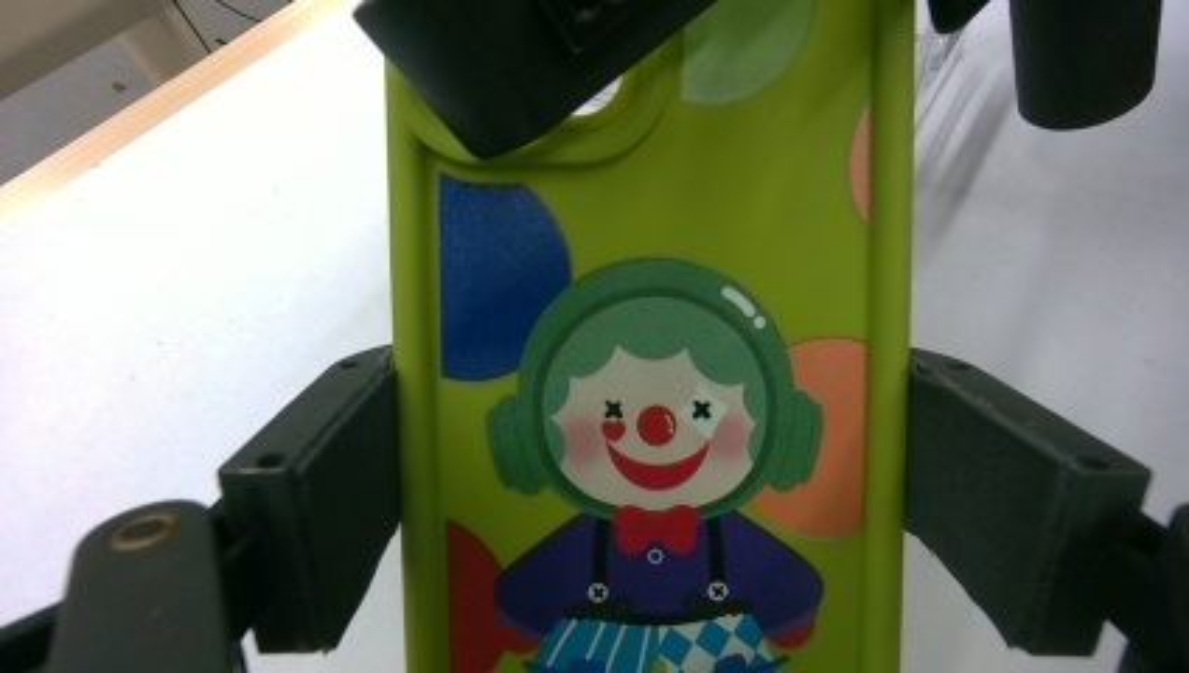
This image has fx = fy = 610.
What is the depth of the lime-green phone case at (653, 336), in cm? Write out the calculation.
True span ≈ 6.8 cm
Edges: (396, 336), (907, 336)
Span in pixels = 907 − 396 = 511 px
Depth = focal length × true span / span in pixels = 610 × 6.8 / 511 = 8.1 cm
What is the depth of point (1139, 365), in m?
0.174
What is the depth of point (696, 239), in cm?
8.1
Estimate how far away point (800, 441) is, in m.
0.082
